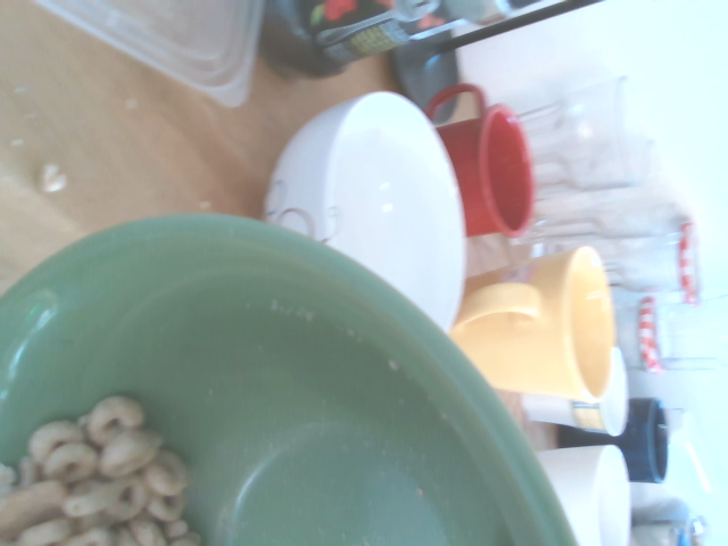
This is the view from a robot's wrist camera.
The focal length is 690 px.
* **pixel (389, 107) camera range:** 0.354 m.
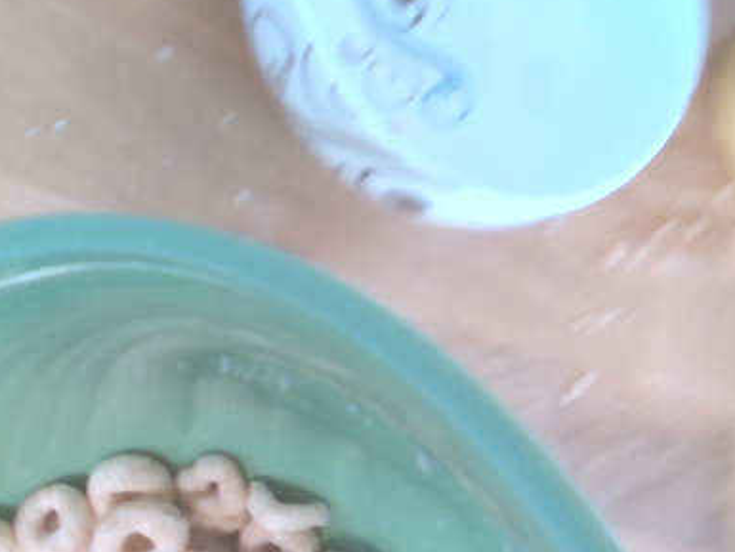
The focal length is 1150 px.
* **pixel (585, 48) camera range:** 0.360 m.
